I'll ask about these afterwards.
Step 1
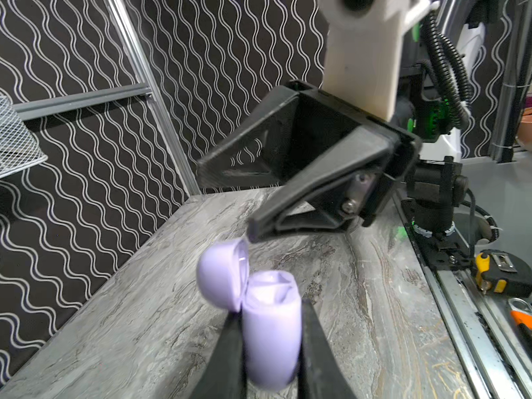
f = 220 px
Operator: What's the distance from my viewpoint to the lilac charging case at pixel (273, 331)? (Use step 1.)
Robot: ~7.0 cm
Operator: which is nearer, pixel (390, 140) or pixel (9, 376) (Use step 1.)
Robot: pixel (390, 140)
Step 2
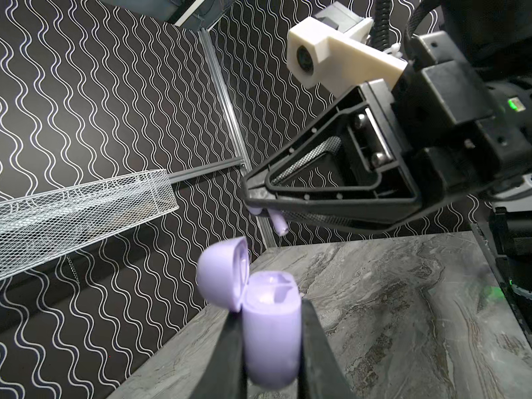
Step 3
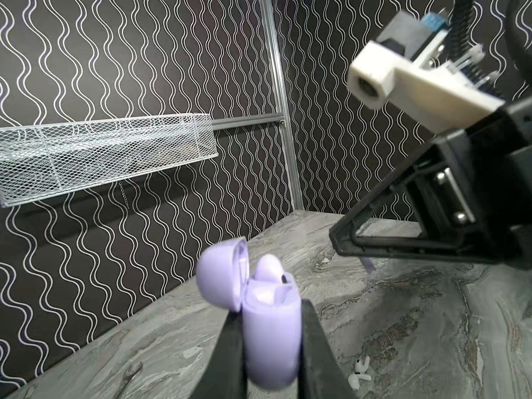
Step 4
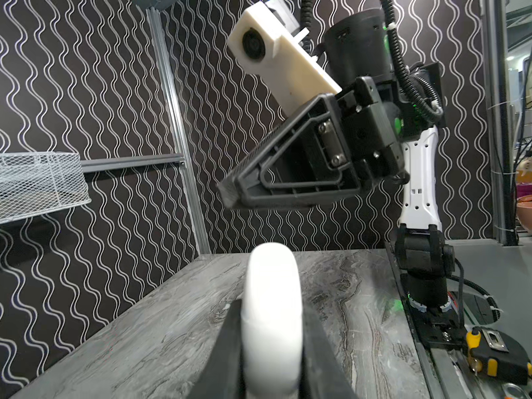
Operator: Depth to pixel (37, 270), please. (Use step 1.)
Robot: ~50.9 cm
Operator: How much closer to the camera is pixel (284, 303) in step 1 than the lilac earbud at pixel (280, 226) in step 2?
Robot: 4.3 cm
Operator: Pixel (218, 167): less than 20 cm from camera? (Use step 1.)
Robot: yes
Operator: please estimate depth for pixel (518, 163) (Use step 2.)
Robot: ~7.4 cm
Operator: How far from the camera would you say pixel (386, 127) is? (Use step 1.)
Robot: ~12.5 cm
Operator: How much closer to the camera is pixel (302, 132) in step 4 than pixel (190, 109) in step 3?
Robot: 55.8 cm
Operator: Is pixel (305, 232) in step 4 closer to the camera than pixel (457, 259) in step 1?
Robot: no
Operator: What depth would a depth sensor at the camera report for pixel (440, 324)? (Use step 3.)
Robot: ~36.6 cm
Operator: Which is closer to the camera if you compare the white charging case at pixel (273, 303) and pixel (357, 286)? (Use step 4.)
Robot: the white charging case at pixel (273, 303)
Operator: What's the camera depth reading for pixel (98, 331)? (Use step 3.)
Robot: ~55.2 cm
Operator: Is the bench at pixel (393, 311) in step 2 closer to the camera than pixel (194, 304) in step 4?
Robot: yes
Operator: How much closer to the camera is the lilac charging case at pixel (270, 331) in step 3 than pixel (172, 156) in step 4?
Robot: 82.8 cm
